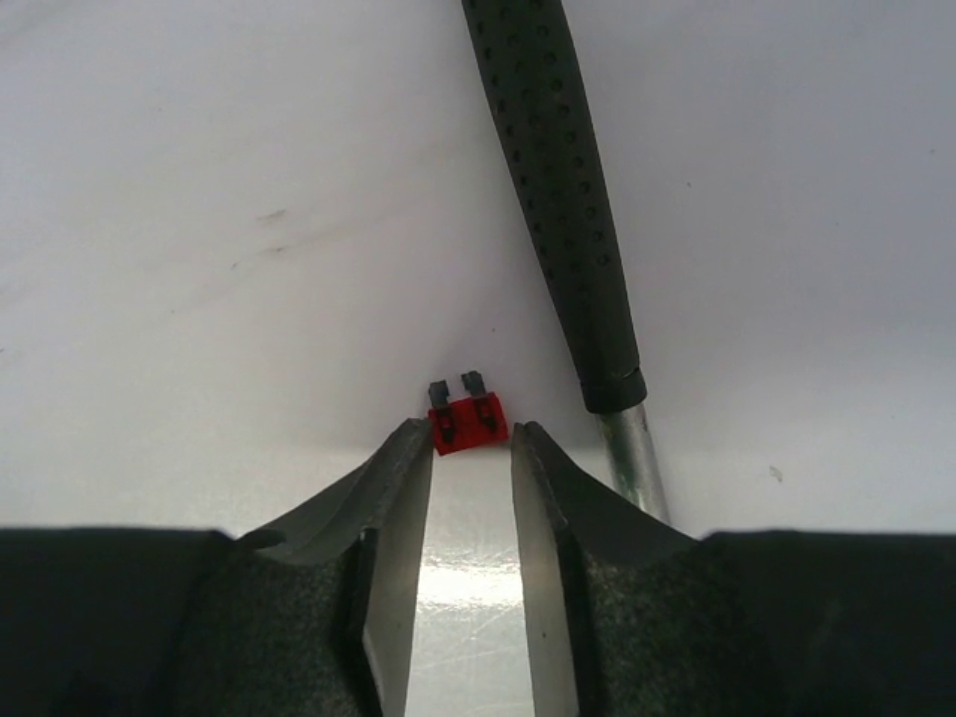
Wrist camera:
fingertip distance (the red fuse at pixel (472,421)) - 6 mm
